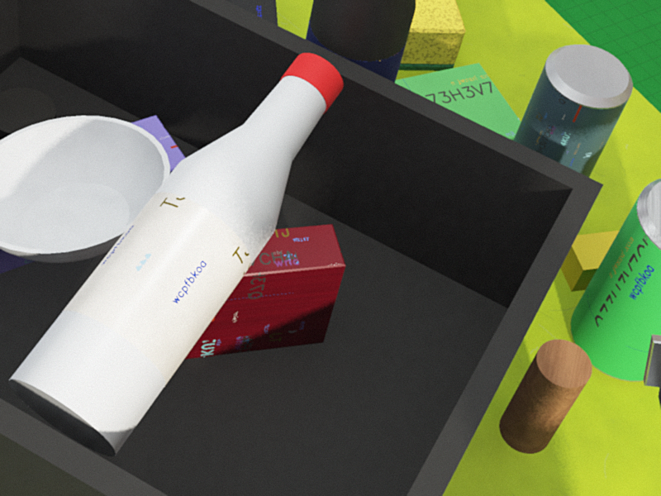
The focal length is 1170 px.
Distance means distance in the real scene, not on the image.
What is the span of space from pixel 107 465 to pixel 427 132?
0.906 feet

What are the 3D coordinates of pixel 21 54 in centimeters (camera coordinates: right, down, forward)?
(-21.0, -13.2, 79.5)

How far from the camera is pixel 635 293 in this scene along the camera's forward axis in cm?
65.7

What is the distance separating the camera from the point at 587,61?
68.9 cm

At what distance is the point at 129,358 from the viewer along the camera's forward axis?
53.1cm

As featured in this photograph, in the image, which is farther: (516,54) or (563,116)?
(516,54)

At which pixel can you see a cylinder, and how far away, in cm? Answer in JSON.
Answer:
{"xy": [544, 395], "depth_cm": 62.7}

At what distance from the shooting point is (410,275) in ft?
2.414

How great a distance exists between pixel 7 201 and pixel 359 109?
0.207 meters

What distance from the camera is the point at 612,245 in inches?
26.63

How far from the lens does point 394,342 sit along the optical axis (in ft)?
2.303

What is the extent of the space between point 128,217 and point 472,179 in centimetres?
19.7

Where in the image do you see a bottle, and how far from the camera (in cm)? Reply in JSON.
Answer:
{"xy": [172, 270], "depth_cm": 54.8}

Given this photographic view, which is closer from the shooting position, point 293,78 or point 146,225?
point 146,225

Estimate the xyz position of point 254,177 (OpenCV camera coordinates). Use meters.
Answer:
(-0.037, -0.035, 0.578)

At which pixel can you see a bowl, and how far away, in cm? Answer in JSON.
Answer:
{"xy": [75, 186], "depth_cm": 67.4}

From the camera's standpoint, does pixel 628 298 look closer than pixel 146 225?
No

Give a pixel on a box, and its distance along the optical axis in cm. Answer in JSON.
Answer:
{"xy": [279, 296], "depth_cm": 64.2}

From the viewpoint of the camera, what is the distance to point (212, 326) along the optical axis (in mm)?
649

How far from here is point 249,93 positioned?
714mm

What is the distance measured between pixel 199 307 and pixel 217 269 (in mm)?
20
